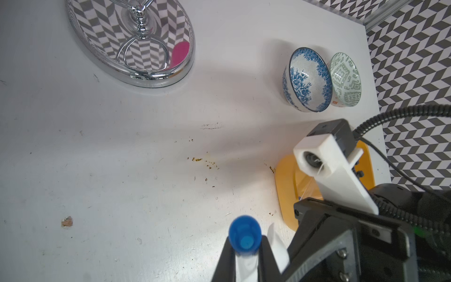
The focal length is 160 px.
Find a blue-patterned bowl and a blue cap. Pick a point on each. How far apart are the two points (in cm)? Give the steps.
Blue-patterned bowl: pixel (306, 79), depth ≈ 36.7 cm
Blue cap: pixel (245, 231), depth ≈ 8.2 cm
Difference in the image plane ≈ 24.7 cm
Depth difference = 36.7 − 8.2 = 28.5 cm
Distance = √(difference in the image plane² + depth difference²) = √(24.7² + 28.5²) = 37.7 cm
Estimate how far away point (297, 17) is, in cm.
41.1
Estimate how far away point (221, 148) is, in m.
0.28
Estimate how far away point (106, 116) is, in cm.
20.7
